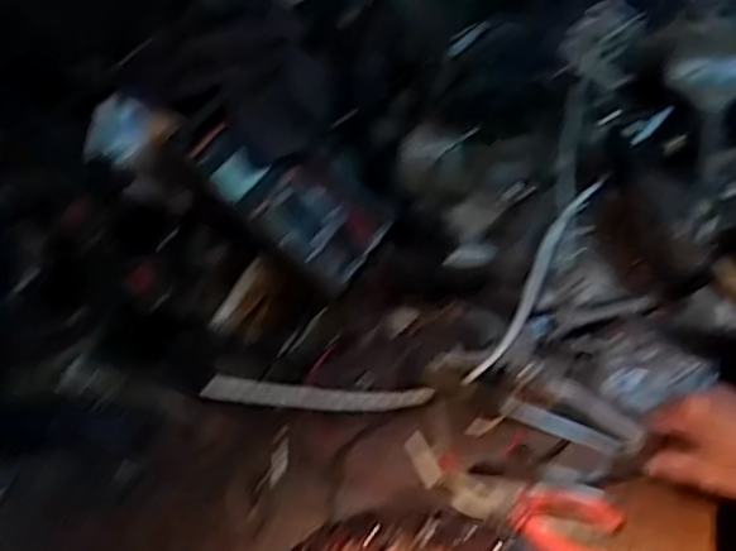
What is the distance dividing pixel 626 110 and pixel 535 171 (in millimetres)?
124

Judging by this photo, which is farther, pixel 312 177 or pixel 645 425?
pixel 312 177

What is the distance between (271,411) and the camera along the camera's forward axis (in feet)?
2.123

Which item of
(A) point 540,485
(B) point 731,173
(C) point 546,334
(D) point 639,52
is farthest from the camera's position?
(D) point 639,52

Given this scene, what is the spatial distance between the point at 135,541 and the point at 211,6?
520 mm

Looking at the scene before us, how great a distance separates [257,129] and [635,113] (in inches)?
16.54

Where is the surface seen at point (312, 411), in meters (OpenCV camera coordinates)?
(-0.050, 0.124, 0.653)

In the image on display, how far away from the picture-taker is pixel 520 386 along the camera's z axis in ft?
2.163

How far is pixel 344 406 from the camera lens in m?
0.657

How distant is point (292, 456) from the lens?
2.117 ft

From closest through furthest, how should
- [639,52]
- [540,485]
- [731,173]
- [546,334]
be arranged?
1. [540,485]
2. [546,334]
3. [731,173]
4. [639,52]

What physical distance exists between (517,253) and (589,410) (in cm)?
16.5

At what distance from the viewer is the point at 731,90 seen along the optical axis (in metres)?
0.778

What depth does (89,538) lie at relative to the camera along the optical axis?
2.084 ft

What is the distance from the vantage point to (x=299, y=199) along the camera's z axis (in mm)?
688

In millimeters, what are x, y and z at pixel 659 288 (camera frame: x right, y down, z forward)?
(287, 13, 705)

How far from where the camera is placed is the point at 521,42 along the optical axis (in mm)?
873

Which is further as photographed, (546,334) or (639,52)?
(639,52)

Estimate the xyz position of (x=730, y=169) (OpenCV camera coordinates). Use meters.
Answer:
(0.385, -0.112, 0.762)

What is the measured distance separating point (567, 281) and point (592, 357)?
7.9 cm

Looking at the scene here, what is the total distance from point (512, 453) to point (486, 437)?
2.6 centimetres

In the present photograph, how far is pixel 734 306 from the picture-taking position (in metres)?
0.683

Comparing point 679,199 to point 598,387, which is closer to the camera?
point 598,387
